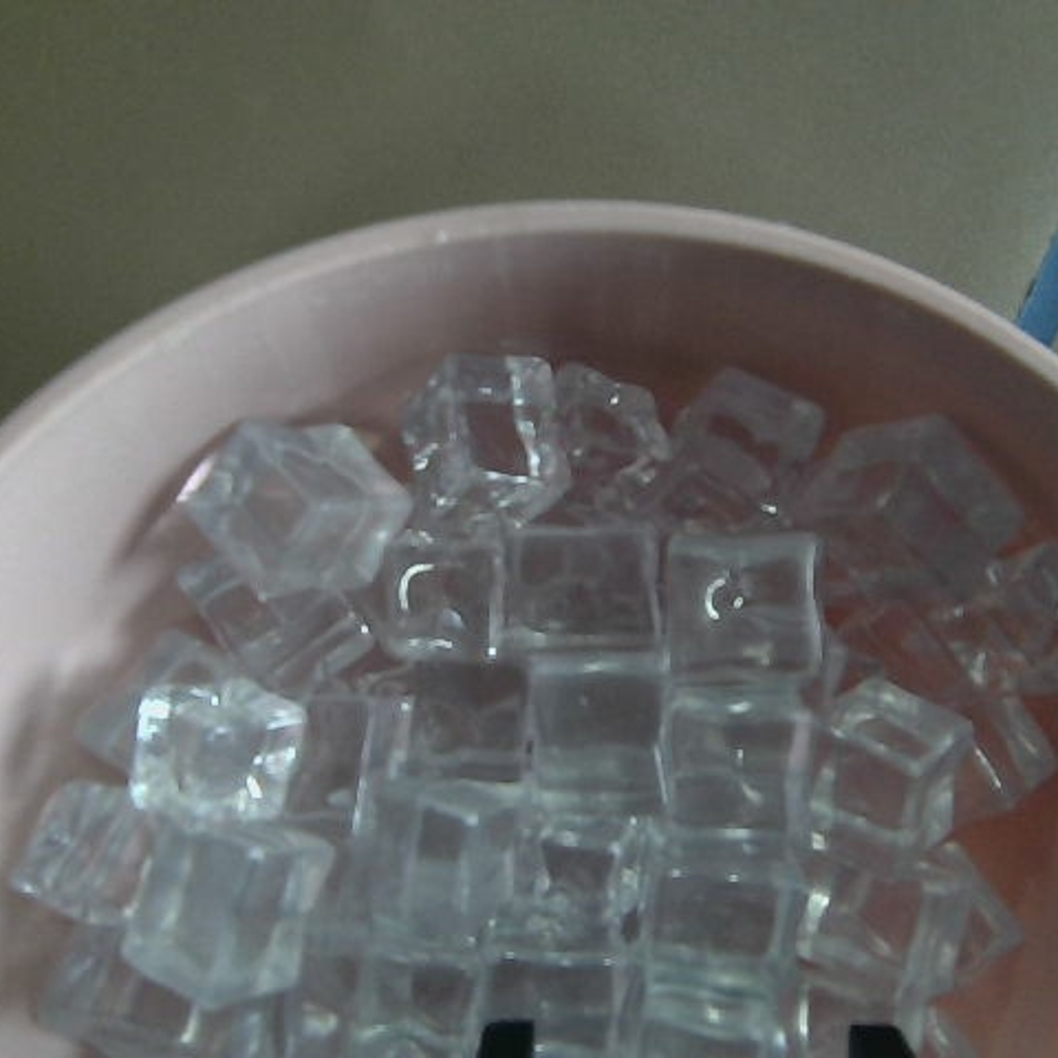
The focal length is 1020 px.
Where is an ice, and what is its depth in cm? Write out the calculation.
Position in the image: (296, 505)
Edges: (229, 435), (371, 577)
Apparent size = √((371 − 229)² + (577 − 435)²) = 201 px
Actual size ≈ 3.1 cm
Depth = focal length × actual size ÷ apparent size = 1020 × 3.1 ÷ 201 = 15.7 cm
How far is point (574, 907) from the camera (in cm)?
16.4
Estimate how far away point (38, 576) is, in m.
0.141
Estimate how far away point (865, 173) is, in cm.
22.1
